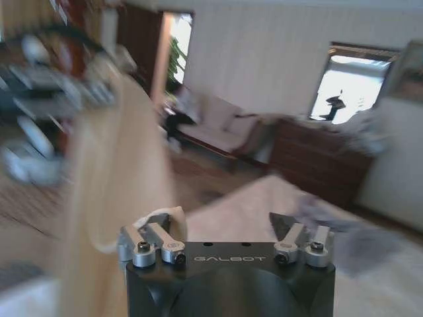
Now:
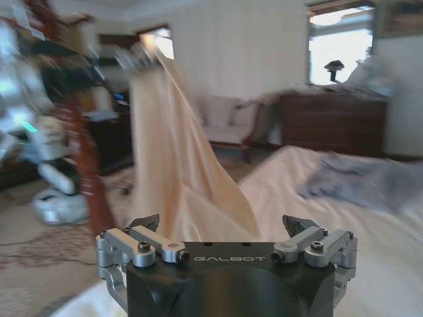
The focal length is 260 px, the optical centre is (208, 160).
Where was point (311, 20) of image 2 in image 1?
[331, 59]
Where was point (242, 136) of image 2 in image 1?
[232, 145]
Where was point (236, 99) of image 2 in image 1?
[238, 108]
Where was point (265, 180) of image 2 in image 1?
[243, 206]
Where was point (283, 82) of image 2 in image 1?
[286, 107]
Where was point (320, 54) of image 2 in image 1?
[328, 92]
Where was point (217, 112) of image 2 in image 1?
[215, 114]
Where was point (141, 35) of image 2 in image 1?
[164, 14]
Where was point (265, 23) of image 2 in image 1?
[286, 45]
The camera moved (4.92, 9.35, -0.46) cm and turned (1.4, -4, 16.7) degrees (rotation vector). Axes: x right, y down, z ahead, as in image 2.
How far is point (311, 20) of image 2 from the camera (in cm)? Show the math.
In image 1: (331, 59)
Lens distortion: small
Corrected for the turn = (331, 59) rotated by (-1.4, 4, -16.7) degrees = (318, 29)
Shift in y = 29 - 20 = 9 px, too small to triangulate
Depth: about 310.0 cm
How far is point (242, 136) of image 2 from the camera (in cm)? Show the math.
In image 1: (232, 145)
Lens distortion: small
Corrected for the turn = (232, 145) rotated by (-1.4, 4, -16.7) degrees = (246, 142)
Shift in y = 142 - 136 = 6 px, too small to triangulate
Depth: about 338.1 cm
